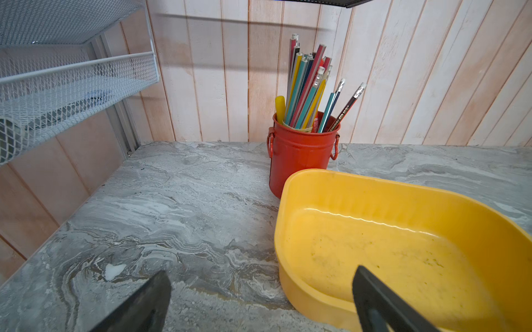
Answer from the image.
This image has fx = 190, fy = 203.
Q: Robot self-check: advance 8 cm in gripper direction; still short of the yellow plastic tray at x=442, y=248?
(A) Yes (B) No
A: (A) Yes
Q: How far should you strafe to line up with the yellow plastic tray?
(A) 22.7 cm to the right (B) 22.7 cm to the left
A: (A) 22.7 cm to the right
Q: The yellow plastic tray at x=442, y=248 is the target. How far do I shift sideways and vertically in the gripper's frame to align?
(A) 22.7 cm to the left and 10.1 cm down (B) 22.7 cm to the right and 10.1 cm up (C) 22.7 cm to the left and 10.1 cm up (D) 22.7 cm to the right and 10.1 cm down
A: (D) 22.7 cm to the right and 10.1 cm down
